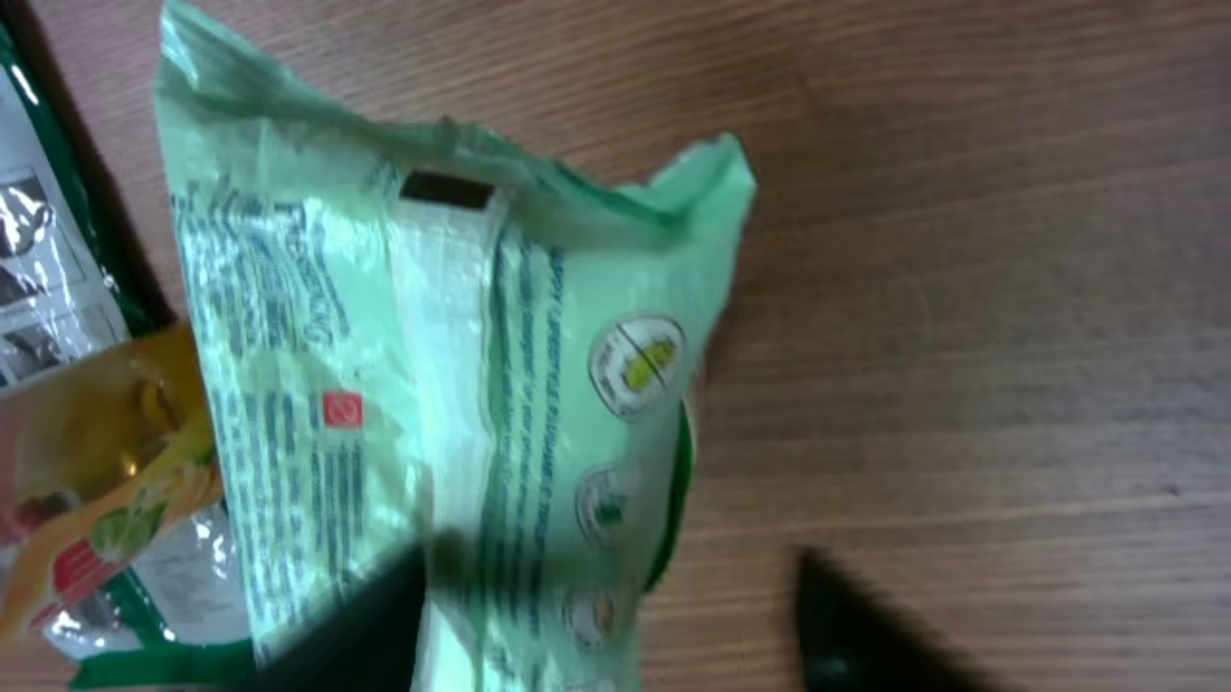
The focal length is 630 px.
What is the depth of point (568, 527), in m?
0.080
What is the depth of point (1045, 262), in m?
0.162
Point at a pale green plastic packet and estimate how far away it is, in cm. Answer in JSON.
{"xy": [454, 304], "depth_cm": 7.0}
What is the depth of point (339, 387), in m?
0.082
